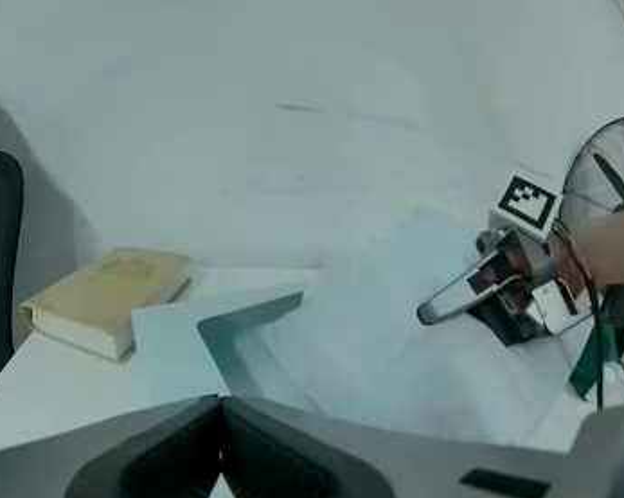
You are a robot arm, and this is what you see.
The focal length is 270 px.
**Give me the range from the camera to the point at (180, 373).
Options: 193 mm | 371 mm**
193 mm

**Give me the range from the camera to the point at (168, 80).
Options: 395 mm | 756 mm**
395 mm

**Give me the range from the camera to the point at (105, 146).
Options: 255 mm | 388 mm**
388 mm

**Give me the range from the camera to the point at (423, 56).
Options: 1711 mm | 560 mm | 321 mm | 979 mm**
560 mm

